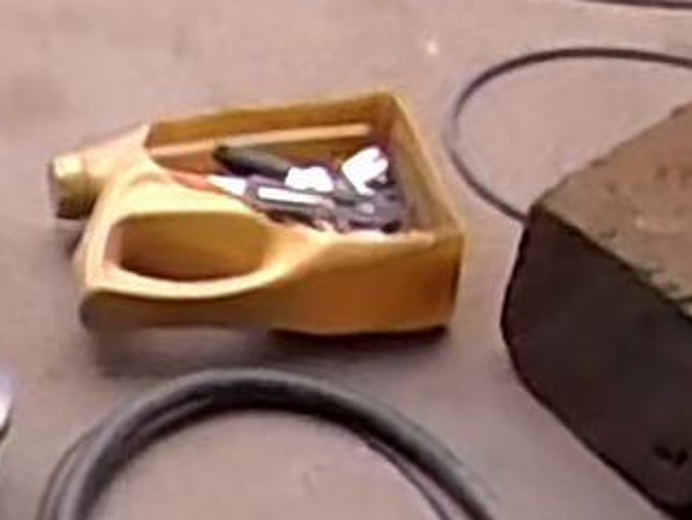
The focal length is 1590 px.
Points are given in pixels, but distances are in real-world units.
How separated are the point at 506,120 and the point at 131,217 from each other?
43.1 cm

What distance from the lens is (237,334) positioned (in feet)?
3.848

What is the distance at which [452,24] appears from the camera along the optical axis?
1.575 meters

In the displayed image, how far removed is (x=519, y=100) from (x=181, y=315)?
47.4cm

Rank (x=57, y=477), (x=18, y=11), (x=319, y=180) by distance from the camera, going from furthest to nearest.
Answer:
1. (x=18, y=11)
2. (x=319, y=180)
3. (x=57, y=477)

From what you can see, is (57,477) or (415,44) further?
(415,44)

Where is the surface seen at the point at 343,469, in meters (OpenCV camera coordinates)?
(-0.002, 0.145, 1.110)

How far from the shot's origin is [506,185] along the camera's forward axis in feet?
4.491

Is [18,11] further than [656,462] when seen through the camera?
Yes

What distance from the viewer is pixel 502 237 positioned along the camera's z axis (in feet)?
4.370

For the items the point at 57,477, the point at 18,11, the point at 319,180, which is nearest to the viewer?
the point at 57,477

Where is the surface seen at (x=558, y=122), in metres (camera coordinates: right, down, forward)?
(0.191, -0.125, 1.449)

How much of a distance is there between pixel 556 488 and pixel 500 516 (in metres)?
0.048

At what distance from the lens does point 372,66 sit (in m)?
1.503

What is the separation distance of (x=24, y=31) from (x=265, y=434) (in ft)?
1.799

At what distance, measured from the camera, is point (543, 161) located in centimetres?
140.8

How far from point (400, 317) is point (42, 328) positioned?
0.273 m

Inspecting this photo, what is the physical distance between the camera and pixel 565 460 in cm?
114.1

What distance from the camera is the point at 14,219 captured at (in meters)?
1.317

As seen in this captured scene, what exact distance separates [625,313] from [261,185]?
312mm

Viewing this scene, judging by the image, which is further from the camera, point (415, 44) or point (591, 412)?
point (415, 44)

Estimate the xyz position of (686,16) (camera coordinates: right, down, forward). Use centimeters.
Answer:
(34.3, -24.7, 162.6)

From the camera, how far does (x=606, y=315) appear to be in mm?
1112
